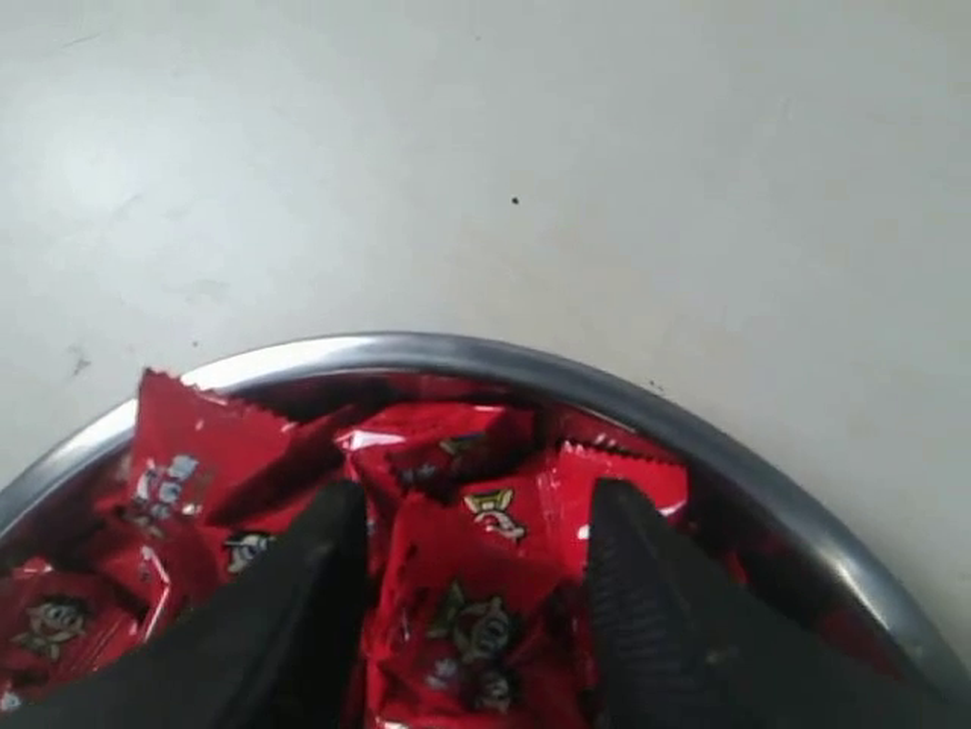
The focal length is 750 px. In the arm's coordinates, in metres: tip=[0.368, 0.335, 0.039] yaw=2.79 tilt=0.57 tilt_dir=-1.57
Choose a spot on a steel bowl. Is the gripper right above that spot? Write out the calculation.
Steel bowl: pixel (301, 378)
Spot straight below the gripper: (513, 516)
Offset right in the picture ≈ -0.042 m
Offset up in the picture ≈ 0.027 m
Picture right, in the arm's axes = (cos(yaw), sin(yaw)) = (cos(2.79), sin(2.79)) = (-0.939, 0.344)
Picture up, in the arm's axes = (-sin(yaw), cos(yaw)) = (-0.344, -0.939)
Move = offset right * picture right + offset up * picture up = -0.042 * (-0.939, 0.344) + 0.027 * (-0.344, -0.939) = (0.030, -0.040) m
Goal = tip + move = (0.368, 0.335) + (0.030, -0.040) = (0.398, 0.295) m
Distance to move = sqrt(0.030^2 + (-0.040)^2) = 0.050 m
Lined up (within 0.02 m)? 0.050 >= 0.02, so no
